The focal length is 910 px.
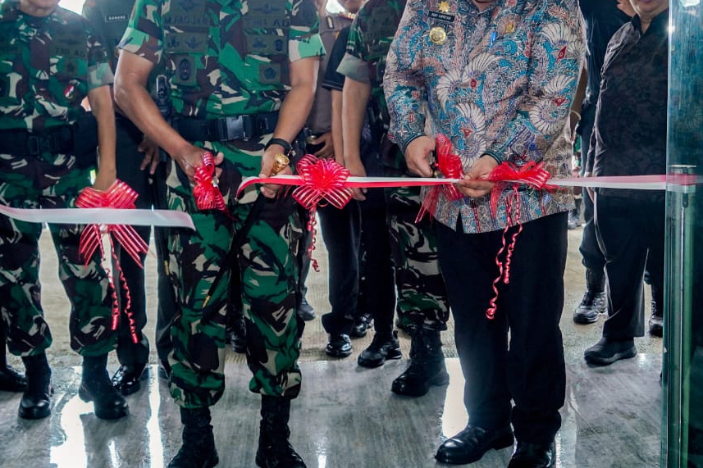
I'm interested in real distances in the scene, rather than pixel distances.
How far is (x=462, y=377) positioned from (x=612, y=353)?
65cm

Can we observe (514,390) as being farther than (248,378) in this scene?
No

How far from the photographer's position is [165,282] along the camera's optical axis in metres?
3.29

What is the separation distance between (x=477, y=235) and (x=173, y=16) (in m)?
1.03

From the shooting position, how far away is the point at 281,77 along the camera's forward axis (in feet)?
8.14

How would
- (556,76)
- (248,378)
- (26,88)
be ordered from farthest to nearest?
(248,378) > (26,88) > (556,76)

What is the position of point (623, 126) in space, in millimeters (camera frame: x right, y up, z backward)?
(1025, 410, -3527)

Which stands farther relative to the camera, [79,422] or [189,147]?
[79,422]

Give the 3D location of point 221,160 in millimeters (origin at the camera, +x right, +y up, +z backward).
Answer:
(-353, 201, -2451)

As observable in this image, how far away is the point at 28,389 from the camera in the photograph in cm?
307

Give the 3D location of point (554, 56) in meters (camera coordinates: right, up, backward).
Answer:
(0.51, 0.46, -2.35)

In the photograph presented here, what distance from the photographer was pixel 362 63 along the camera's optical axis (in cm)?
317

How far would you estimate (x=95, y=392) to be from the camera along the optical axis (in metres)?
3.04

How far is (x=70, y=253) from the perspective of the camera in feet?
9.67

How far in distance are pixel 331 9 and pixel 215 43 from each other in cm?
471

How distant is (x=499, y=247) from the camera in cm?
250

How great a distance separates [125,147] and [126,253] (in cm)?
46

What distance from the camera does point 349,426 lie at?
117 inches

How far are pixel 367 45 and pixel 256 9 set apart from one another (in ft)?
2.56

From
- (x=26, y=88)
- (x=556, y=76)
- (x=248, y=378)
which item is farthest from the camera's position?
(x=248, y=378)

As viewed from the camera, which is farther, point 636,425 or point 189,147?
point 636,425

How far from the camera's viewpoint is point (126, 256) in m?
3.31

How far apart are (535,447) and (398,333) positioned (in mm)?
1614
